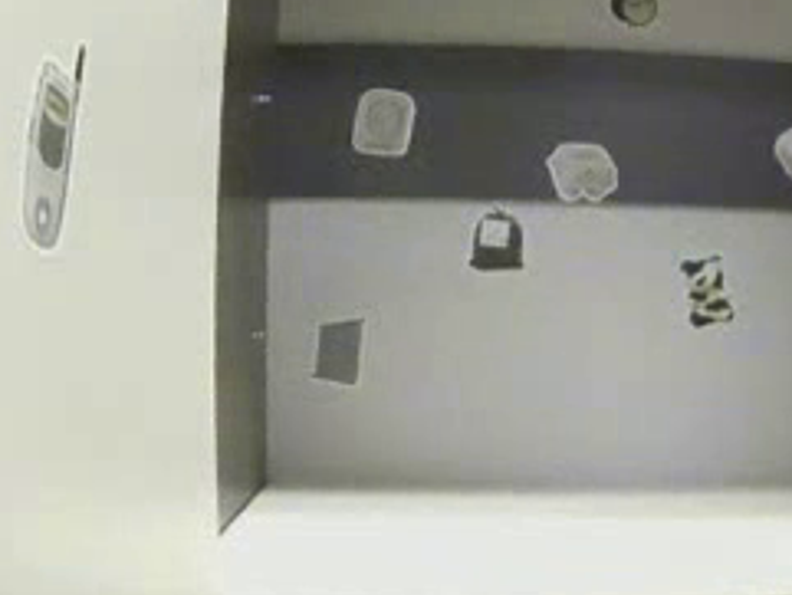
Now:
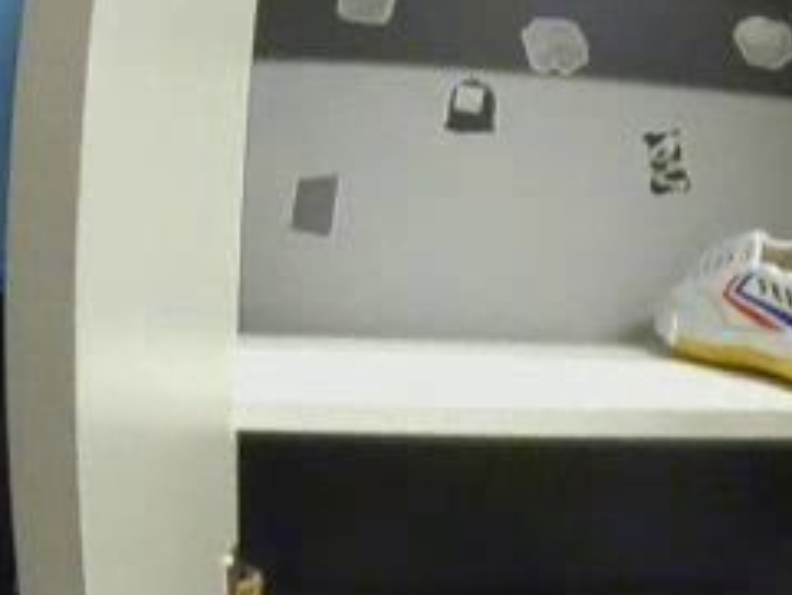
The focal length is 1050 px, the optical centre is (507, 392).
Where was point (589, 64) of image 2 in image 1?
[620, 189]
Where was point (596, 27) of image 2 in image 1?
[626, 149]
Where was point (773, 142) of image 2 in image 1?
out of view
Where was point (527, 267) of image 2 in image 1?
[563, 403]
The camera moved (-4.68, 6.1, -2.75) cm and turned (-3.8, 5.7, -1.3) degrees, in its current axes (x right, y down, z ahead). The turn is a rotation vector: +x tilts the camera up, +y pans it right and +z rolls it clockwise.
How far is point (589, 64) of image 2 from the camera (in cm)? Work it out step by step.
In image 1: (620, 189)
Lens distortion: too large to triangulate
Depth ≈ 71.6 cm
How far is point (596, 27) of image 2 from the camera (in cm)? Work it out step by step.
In image 1: (626, 149)
Lens distortion: too large to triangulate
Depth ≈ 71.2 cm
